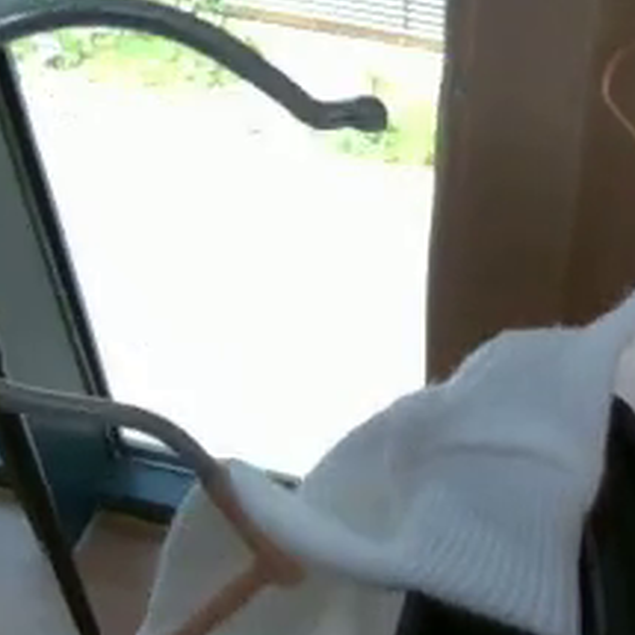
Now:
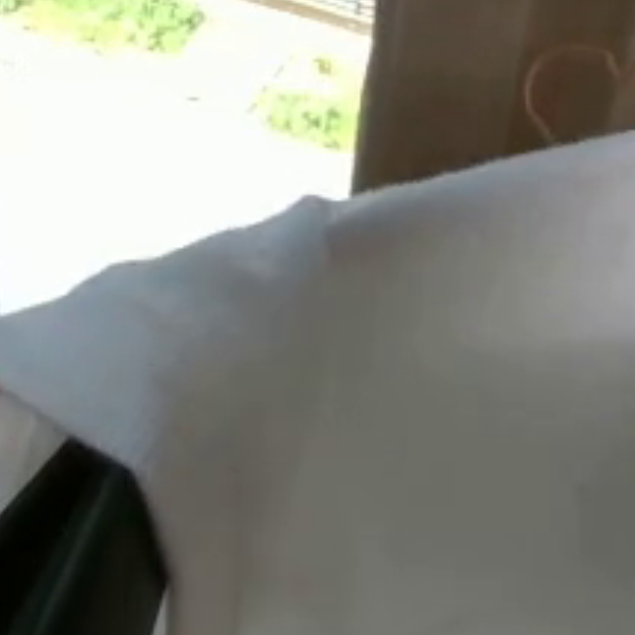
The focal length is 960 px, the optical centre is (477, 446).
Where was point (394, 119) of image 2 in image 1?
[471, 134]
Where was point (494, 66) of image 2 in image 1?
[569, 68]
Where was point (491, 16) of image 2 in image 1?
[563, 19]
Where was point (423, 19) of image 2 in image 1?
[495, 30]
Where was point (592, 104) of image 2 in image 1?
out of view
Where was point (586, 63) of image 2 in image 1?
out of view
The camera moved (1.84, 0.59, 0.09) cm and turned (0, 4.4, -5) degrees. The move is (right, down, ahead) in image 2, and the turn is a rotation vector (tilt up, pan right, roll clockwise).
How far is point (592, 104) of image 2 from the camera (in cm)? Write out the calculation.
In image 1: out of view, so can't triangulate
Depth: about 51.3 cm
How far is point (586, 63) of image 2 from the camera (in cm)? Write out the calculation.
In image 1: out of view, so can't triangulate
Depth: about 50.0 cm
